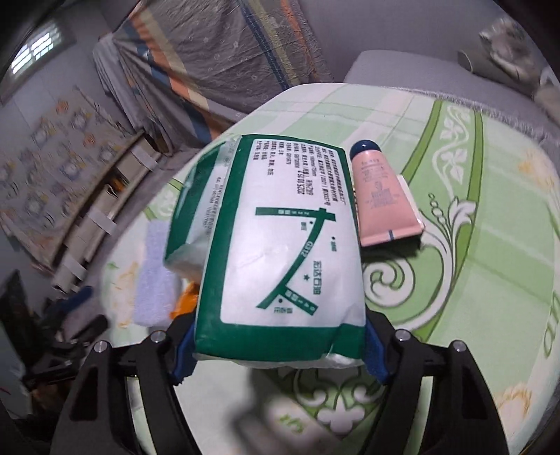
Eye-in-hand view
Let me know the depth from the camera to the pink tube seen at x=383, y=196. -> 16.3 cm
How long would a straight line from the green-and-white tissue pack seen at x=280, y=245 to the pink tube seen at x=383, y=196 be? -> 11.7 cm
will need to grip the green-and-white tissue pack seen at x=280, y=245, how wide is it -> 7.0 cm
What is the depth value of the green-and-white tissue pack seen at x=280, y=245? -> 9.4 cm
